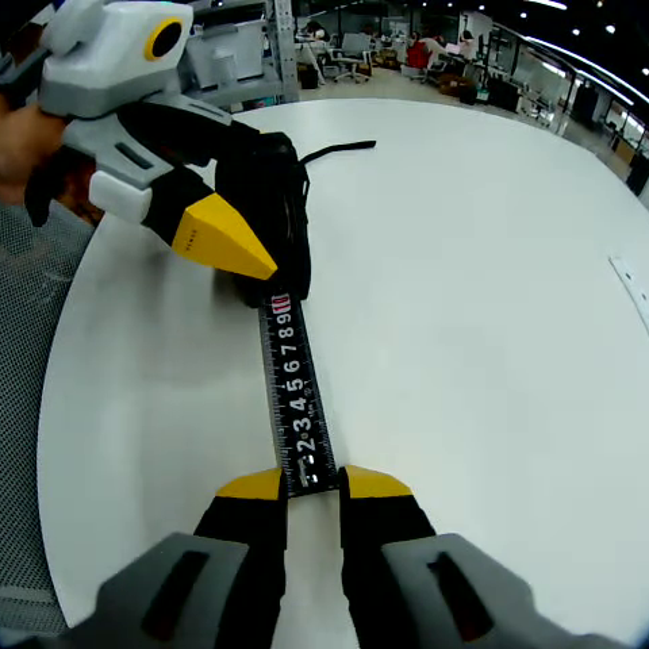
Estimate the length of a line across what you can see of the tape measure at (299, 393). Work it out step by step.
True size ≈ 2.3 cm
Edge pixels: (269, 400), (318, 389)
Size in pixels = √((318 - 269)² + (400 - 389)²) = 50 px
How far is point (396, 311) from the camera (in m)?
0.166
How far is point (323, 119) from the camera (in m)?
0.331
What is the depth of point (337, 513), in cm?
11.6
